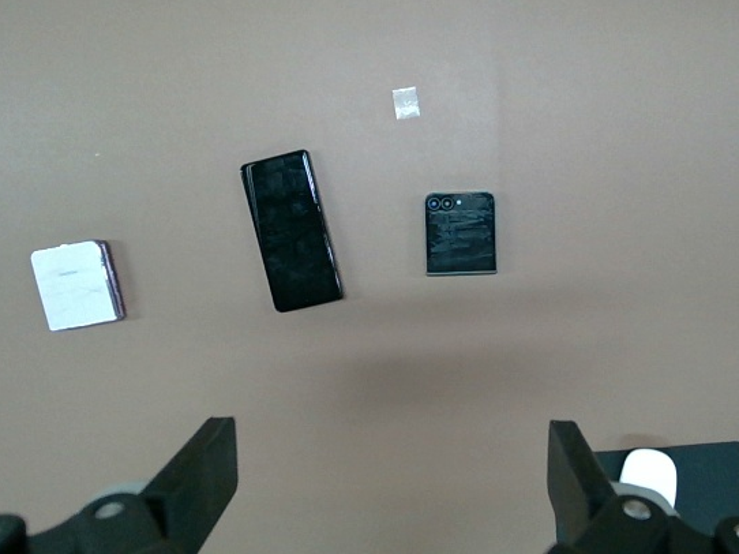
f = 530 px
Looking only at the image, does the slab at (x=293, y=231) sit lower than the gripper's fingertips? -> No
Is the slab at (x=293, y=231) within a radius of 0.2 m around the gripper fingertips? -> No
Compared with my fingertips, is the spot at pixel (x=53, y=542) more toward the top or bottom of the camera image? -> Bottom
